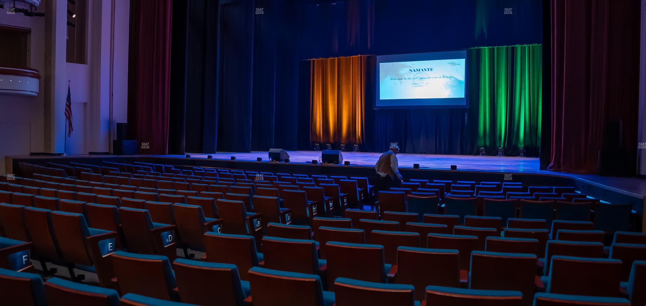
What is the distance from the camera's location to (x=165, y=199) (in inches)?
210

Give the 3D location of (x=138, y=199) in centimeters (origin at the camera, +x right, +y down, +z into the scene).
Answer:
(-206, 52, 493)

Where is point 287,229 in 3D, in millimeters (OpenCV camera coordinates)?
(-309, 666, 3854)

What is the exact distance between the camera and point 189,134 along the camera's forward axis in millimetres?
18531

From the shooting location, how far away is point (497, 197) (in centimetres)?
634

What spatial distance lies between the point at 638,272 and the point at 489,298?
1223mm

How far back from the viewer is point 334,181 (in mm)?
8211

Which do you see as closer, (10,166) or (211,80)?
(10,166)

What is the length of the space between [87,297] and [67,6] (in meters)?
17.1

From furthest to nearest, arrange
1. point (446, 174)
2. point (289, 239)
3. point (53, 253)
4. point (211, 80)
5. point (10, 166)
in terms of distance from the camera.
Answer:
point (211, 80), point (10, 166), point (446, 174), point (53, 253), point (289, 239)

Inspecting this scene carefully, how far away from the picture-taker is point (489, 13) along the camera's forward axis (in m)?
17.1

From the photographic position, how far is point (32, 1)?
12266mm

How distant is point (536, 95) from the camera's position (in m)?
17.9

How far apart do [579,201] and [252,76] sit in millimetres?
16813

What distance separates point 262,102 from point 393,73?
618 cm

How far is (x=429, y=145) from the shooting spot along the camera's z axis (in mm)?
19984

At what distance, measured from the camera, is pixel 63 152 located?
50.2ft

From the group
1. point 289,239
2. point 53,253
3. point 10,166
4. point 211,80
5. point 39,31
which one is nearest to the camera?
point 289,239

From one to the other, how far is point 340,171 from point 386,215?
20.9 feet

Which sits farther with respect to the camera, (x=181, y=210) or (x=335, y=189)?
(x=335, y=189)

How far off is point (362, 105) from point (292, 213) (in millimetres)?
15436

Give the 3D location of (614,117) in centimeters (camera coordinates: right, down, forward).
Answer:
(652, -79, 988)

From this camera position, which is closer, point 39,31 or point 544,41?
point 544,41
